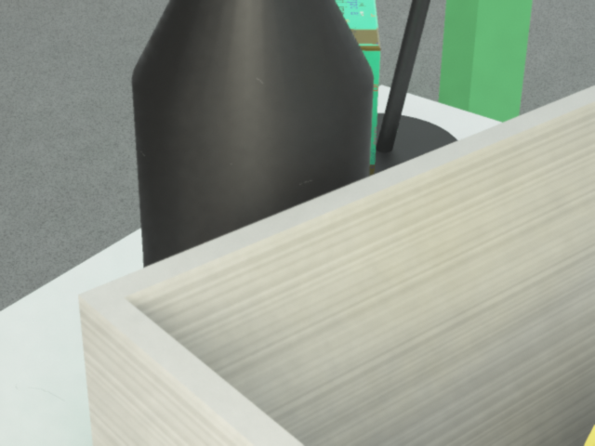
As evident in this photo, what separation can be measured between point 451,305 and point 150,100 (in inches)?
5.22

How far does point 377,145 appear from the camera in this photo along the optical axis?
0.853m

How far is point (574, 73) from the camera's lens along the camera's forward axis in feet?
9.277

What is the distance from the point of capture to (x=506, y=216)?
44.7 centimetres

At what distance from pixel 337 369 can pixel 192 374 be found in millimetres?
116

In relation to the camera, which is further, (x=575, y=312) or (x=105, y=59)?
(x=105, y=59)

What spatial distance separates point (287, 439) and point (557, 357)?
0.253 m

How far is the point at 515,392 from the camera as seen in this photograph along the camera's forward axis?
50.5 cm

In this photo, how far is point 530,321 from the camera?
0.489 m

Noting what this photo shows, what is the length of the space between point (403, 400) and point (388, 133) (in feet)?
1.352

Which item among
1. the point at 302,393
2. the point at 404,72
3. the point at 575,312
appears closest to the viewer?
the point at 302,393

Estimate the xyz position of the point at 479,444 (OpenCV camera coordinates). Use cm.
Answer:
(7.5, 9.2, 50.4)

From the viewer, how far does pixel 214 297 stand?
36.4cm

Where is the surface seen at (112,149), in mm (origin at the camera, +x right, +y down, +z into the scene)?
(-376, -151, 2479)

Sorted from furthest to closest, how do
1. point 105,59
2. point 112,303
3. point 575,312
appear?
1. point 105,59
2. point 575,312
3. point 112,303

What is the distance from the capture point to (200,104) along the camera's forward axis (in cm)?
40.8

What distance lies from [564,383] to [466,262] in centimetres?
11.7

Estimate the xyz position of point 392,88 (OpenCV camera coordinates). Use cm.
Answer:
(6.5, -9.1, 82.7)

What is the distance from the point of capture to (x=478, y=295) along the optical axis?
1.498 ft

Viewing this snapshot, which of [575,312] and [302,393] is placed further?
[575,312]

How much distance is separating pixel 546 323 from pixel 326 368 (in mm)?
125

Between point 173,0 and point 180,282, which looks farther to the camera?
point 173,0

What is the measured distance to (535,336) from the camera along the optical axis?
49.7 centimetres
